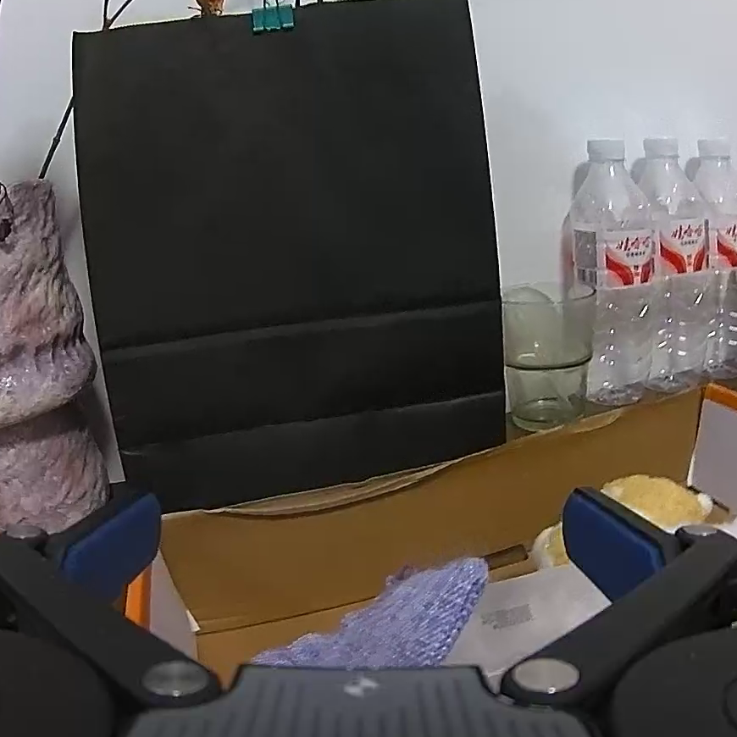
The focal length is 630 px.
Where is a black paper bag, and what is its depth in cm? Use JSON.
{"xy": [288, 200], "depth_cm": 37.3}
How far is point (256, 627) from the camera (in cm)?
29.5
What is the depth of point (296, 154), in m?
0.369
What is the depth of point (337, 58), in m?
0.362
